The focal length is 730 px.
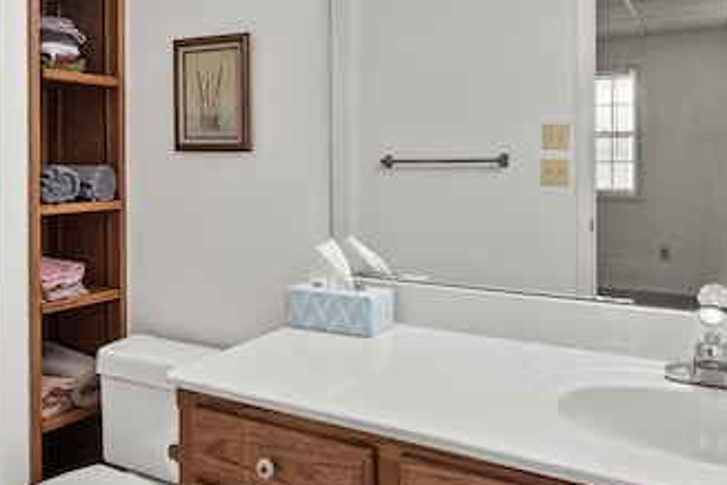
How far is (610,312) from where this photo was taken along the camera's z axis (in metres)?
1.56

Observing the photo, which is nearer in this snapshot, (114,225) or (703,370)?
(703,370)

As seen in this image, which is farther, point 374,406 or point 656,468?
point 374,406

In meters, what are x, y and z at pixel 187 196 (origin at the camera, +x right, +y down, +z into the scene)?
(-0.53, -0.14, 2.18)

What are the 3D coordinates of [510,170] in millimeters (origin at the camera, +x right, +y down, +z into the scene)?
(332, -163, 1696)

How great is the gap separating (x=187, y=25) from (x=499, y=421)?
1.55 m

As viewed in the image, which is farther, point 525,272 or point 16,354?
point 16,354

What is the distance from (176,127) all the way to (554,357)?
130 cm

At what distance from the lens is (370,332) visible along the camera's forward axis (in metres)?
1.66

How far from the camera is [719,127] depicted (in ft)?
4.78

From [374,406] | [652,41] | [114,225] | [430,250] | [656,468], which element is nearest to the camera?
[656,468]

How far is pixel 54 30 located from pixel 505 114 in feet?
4.40

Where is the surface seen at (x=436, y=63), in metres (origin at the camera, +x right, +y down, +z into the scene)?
(0.17, -0.43, 1.77)

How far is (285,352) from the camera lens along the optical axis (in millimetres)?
1520

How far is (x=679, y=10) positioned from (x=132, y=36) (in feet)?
5.13

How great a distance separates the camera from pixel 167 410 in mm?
1953

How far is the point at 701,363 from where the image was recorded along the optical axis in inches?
52.0

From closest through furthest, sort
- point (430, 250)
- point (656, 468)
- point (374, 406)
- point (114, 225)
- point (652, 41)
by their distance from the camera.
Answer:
1. point (656, 468)
2. point (374, 406)
3. point (652, 41)
4. point (430, 250)
5. point (114, 225)

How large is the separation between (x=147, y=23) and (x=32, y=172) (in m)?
0.58

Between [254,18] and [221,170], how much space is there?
431 millimetres

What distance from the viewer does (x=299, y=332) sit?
1.71 m

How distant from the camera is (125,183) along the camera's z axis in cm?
229

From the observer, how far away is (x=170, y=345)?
6.96 feet
